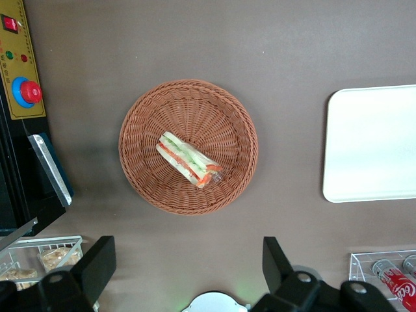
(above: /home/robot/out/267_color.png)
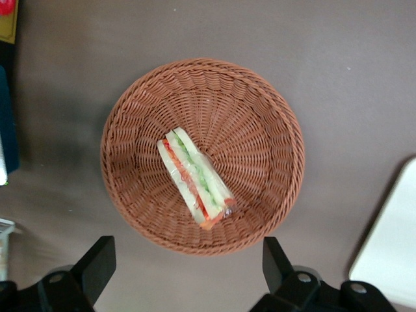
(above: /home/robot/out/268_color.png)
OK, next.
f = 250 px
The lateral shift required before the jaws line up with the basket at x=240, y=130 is 6.1cm to the right.
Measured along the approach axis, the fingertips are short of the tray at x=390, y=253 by 24.9cm.
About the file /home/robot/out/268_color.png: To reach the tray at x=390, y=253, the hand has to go right.
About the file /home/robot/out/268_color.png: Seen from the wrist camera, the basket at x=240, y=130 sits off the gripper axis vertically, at 5.9cm up.
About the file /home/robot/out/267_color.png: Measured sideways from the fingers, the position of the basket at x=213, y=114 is 2.4cm to the right.
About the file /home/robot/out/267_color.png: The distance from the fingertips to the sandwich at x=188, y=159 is 33.2cm.
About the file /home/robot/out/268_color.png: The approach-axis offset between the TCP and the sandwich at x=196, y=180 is 16.2cm.
